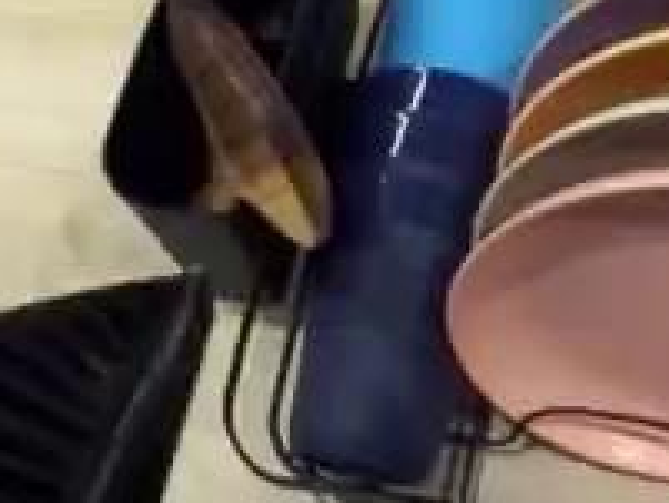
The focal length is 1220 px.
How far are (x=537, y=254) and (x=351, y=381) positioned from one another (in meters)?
0.078

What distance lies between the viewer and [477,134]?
0.452 m

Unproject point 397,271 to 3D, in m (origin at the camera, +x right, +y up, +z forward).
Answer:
(0.023, -0.007, 0.435)

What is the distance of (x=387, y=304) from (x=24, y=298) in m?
0.186

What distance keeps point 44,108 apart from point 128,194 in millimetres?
179

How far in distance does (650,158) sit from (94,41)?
320 mm

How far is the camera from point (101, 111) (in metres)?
0.573

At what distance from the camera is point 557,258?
41.3 cm

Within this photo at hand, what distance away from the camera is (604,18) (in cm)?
39.4

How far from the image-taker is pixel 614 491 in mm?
487

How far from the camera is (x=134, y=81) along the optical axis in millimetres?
430

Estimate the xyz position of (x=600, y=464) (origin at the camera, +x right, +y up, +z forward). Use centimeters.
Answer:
(10.6, -8.5, 48.1)

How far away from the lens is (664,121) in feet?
1.153

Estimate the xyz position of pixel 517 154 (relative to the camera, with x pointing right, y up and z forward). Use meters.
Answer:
(0.064, 0.034, 0.417)

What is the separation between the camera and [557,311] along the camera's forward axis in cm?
43.2

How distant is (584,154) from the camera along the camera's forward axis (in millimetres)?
369
